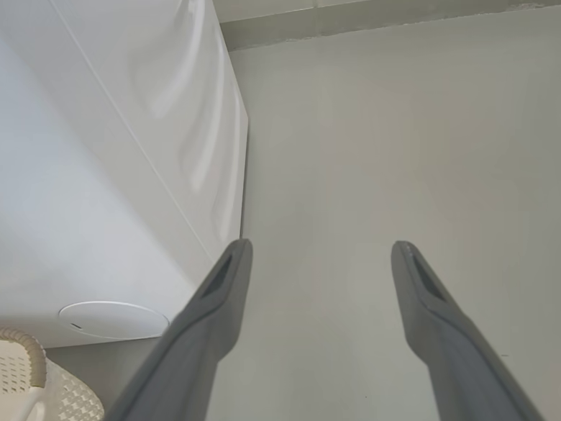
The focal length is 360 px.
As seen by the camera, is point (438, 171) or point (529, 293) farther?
point (438, 171)

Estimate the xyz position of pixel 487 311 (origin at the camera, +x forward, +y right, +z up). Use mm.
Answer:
(367, 229, -112)

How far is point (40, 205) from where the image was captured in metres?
0.241

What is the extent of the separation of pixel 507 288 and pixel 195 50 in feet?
1.502

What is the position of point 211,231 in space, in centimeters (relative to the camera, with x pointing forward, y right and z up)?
(40.2, -7.7, -2.4)

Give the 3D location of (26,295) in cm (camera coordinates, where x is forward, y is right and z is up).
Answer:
(33.2, -22.9, -7.7)

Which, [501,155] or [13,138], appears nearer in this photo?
[13,138]

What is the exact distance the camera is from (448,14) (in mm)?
841

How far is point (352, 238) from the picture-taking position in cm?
48.1

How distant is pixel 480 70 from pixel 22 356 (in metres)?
0.847

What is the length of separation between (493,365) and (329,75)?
79.9 centimetres

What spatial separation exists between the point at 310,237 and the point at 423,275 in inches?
16.19

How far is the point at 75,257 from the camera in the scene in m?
0.287

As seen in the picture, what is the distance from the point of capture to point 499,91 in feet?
2.076

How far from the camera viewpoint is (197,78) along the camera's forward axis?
42.6 centimetres

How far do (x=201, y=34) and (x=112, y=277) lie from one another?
0.326 meters

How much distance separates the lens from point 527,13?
0.799m

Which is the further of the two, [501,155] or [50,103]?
[501,155]

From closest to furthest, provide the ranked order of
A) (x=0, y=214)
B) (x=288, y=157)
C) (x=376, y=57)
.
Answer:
(x=0, y=214)
(x=288, y=157)
(x=376, y=57)

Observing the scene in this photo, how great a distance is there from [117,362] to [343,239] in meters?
0.316

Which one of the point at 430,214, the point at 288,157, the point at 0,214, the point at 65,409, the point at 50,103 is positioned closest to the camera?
the point at 50,103

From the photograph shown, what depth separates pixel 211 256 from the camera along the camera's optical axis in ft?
1.280

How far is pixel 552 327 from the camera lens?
0.342 metres
